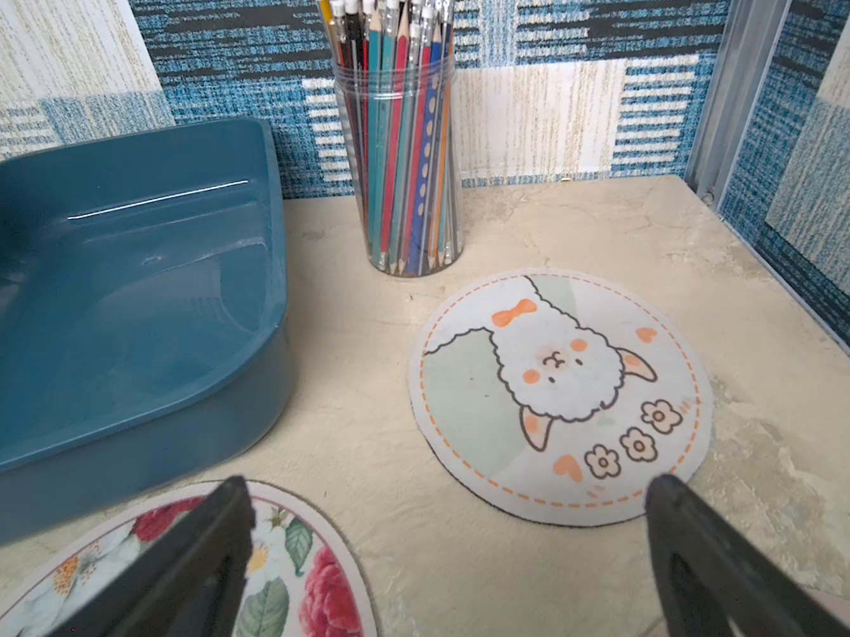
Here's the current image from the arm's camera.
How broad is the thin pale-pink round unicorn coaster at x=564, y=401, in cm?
About 17.3 centimeters.
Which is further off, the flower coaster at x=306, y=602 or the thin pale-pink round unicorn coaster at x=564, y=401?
The thin pale-pink round unicorn coaster.
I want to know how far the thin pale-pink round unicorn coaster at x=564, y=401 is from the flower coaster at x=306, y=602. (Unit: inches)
About 6.2 inches.
